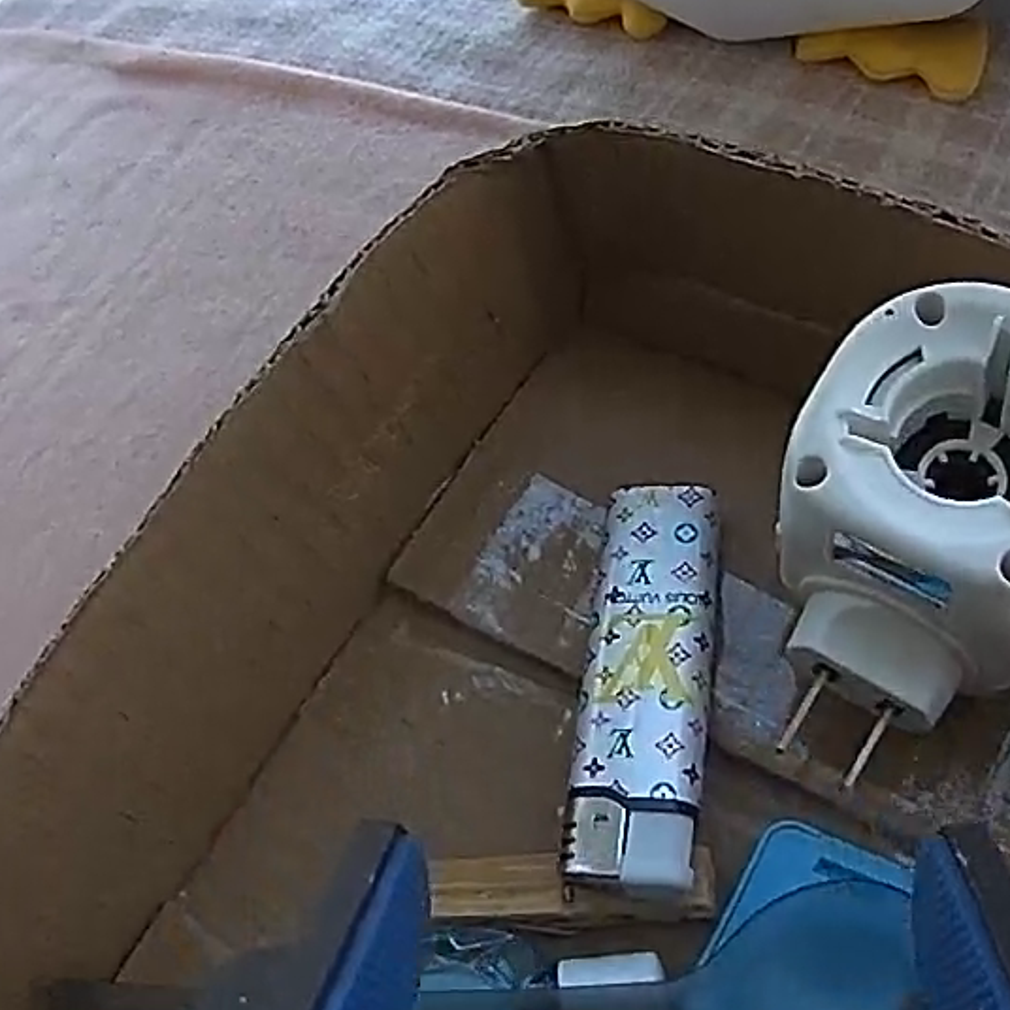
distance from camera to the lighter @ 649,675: 20.4 centimeters
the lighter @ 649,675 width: 2.3 centimeters
